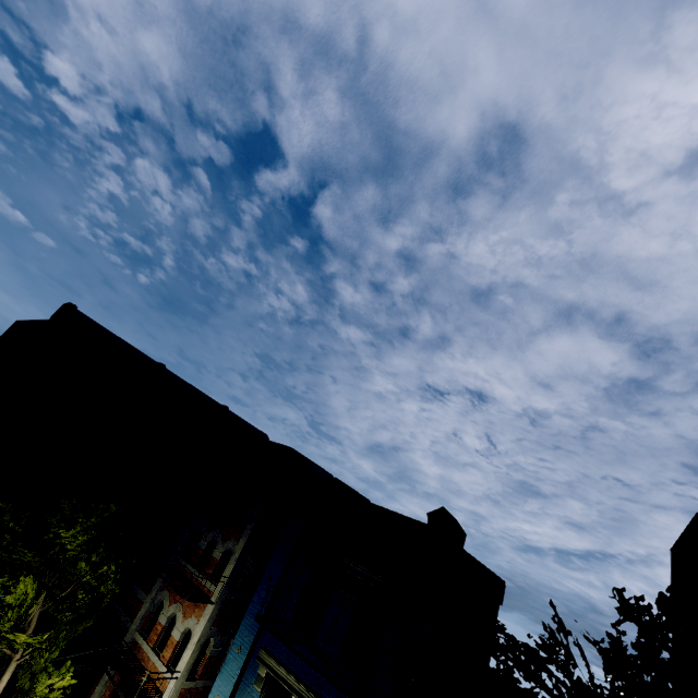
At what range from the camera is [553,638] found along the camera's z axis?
4.23m

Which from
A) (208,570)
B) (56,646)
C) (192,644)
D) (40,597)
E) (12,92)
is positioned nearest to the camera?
(56,646)

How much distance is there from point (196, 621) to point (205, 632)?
547 millimetres

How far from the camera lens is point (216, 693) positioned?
31.9ft

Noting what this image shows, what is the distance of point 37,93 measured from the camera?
77.8m

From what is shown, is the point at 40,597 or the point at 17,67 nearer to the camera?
the point at 40,597

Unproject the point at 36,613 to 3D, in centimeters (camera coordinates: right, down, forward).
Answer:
(-842, 713, 941)

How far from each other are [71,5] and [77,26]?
10.6 ft

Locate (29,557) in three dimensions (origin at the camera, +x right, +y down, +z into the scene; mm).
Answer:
(-7984, 5227, 8734)

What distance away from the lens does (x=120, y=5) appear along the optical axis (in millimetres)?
77312

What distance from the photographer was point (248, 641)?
33.2 ft

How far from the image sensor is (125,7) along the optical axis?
77.8m

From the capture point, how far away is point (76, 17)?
245 ft

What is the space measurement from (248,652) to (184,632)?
3.33 m

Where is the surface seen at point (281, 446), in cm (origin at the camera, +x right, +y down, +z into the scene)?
(-267, 389, 1390)

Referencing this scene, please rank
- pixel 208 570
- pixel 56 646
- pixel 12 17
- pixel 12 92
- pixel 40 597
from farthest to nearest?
pixel 12 92
pixel 12 17
pixel 208 570
pixel 40 597
pixel 56 646

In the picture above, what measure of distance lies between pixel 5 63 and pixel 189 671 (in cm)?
11396

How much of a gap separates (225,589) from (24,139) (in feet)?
369

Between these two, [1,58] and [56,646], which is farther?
[1,58]

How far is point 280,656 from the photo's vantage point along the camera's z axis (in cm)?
973

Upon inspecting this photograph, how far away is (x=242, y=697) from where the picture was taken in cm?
958

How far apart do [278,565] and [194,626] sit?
3.78m

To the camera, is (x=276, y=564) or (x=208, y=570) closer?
(x=276, y=564)
